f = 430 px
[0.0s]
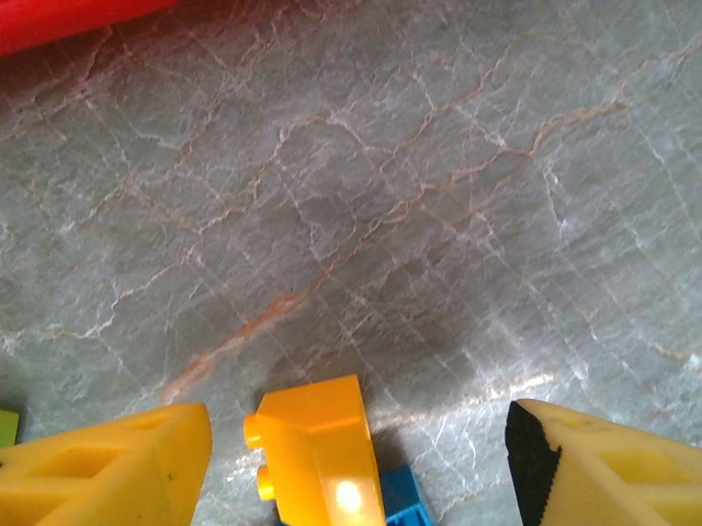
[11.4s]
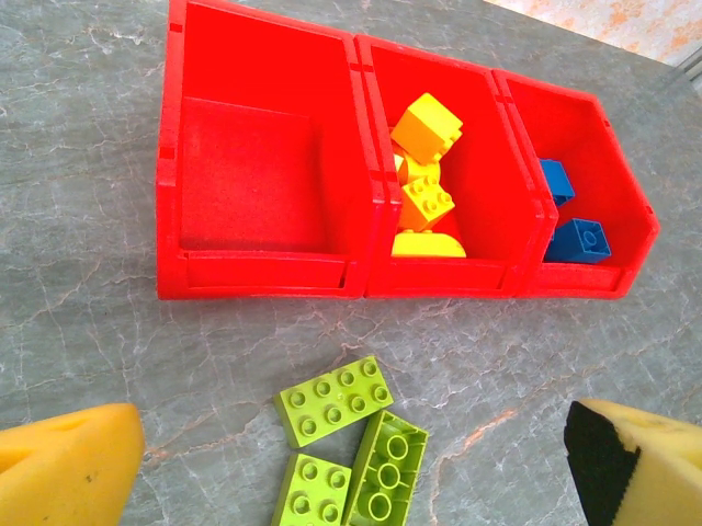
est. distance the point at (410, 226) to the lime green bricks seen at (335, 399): 0.136 metres
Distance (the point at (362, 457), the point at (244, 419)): 0.070 metres
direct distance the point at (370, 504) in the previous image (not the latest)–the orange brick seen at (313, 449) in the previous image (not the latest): 0.019 metres
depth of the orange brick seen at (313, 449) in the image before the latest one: 0.101 metres
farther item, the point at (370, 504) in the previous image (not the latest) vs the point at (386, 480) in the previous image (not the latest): the point at (386, 480) in the previous image (not the latest)
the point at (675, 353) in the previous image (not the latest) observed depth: 0.132 metres
